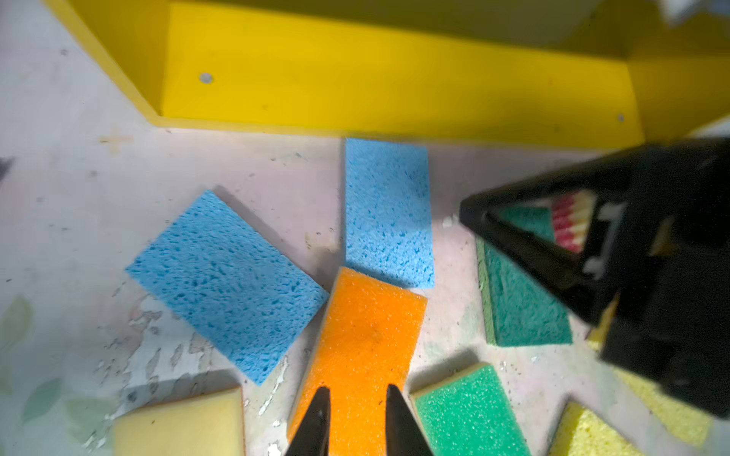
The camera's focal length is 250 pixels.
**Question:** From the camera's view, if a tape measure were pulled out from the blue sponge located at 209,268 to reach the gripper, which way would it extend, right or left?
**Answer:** right

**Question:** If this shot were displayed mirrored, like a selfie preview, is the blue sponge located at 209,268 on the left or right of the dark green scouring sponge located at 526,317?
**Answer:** right

